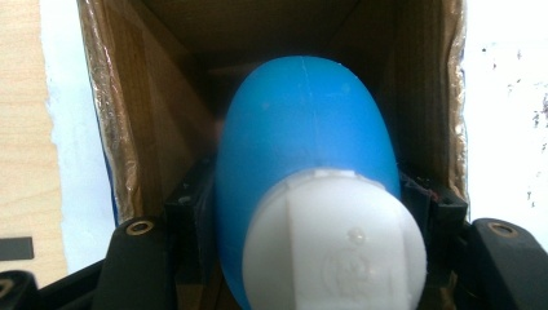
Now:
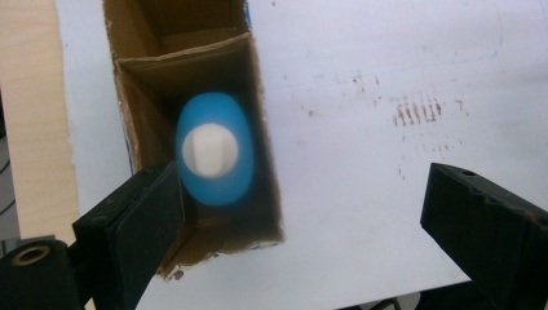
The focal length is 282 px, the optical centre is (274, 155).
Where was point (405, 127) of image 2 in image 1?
out of view
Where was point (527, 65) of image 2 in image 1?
out of view
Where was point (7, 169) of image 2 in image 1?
hidden
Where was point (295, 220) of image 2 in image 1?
hidden
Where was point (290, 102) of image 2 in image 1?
hidden
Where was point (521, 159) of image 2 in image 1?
out of view
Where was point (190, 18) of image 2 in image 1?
out of view
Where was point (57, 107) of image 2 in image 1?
[32, 56]
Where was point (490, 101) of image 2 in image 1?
out of view
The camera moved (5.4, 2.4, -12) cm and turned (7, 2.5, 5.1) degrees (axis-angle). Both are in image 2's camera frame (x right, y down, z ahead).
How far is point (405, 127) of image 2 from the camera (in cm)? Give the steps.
Same point in image 1: out of view, so can't triangulate
Estimated depth ≈ 38.3 cm
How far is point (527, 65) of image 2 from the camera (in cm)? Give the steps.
Same point in image 1: out of view, so can't triangulate
Estimated depth ≈ 40.4 cm
